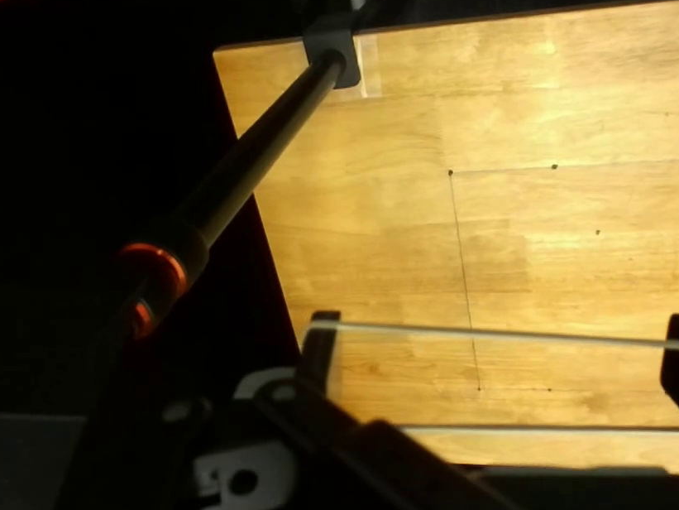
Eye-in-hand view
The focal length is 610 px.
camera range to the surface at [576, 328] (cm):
67.9
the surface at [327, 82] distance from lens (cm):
54.1
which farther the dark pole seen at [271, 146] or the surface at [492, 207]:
surface at [492, 207]
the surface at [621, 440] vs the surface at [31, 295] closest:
surface at [31, 295]
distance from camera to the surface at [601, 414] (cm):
73.0
